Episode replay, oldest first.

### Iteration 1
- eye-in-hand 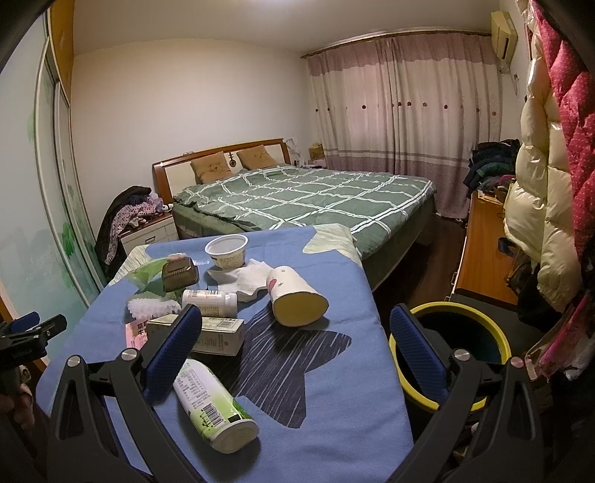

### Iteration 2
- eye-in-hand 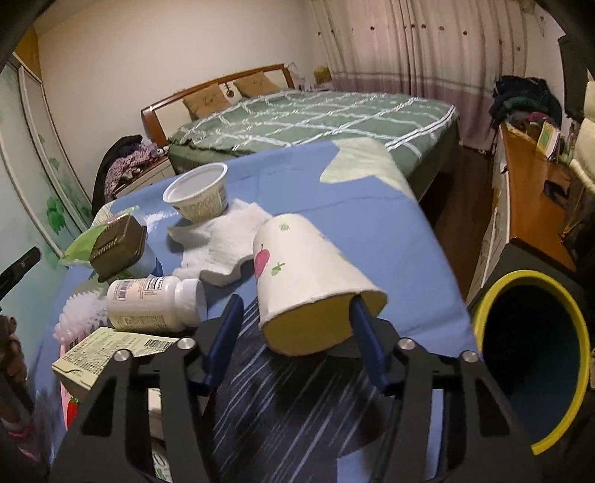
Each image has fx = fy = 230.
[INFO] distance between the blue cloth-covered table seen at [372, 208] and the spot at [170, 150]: 82.5 inches
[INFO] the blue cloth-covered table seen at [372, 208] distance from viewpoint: 9.4 inches
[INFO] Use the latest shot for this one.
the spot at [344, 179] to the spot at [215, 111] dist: 88.0 inches
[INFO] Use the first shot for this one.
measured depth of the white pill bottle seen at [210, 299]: 12.3 inches
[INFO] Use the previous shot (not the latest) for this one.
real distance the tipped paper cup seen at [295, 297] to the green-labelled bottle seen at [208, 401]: 6.7 inches
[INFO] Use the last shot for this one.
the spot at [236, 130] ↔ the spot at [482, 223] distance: 74.1 inches
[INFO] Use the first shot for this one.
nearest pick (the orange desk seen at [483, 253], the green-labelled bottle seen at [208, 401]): the green-labelled bottle
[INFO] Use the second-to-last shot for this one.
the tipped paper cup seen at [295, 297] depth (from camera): 11.5 inches
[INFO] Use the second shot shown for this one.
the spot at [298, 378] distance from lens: 5.1 inches
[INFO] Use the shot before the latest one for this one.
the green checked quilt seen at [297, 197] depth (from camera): 66.6 inches
